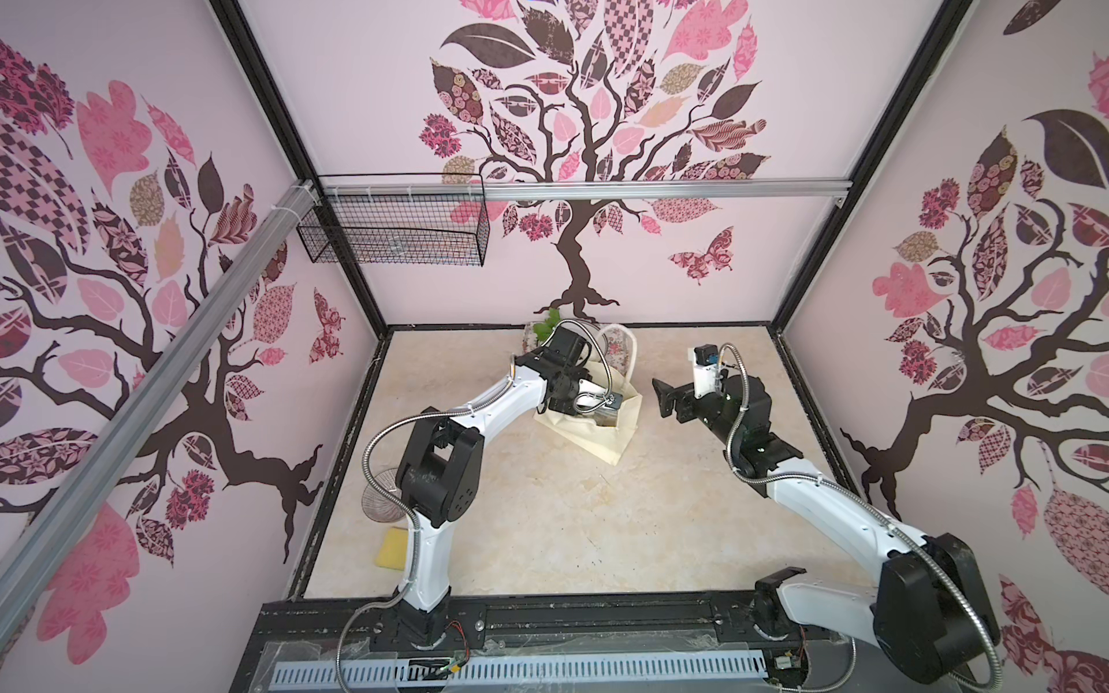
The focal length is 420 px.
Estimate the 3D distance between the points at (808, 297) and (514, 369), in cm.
91.5
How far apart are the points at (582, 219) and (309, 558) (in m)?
0.961
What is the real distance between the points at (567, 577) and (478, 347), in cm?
65.5
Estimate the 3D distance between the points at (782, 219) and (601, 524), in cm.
85.8
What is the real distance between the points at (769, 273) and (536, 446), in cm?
80.2
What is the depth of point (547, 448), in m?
0.985
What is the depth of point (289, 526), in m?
0.858
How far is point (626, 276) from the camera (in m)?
1.170
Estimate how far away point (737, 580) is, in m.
0.806
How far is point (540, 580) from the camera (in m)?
0.806
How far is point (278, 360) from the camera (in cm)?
83.6
